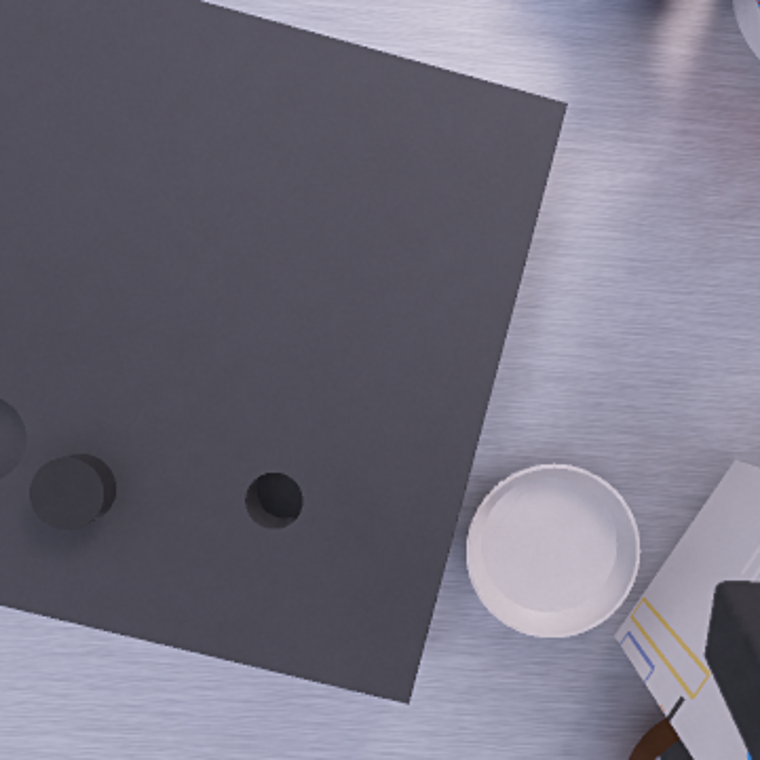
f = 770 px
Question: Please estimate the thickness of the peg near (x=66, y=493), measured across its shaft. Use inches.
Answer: About 0.8 in

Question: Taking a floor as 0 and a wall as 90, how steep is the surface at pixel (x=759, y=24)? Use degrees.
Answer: About 89°

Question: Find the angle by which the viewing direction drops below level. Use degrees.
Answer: About 86°

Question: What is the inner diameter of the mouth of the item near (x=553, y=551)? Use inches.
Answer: About 2.1 in

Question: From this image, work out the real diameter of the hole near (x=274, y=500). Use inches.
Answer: About 0.6 in

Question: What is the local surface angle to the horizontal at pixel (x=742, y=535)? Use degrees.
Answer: About 90°

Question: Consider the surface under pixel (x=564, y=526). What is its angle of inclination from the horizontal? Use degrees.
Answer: About 0°

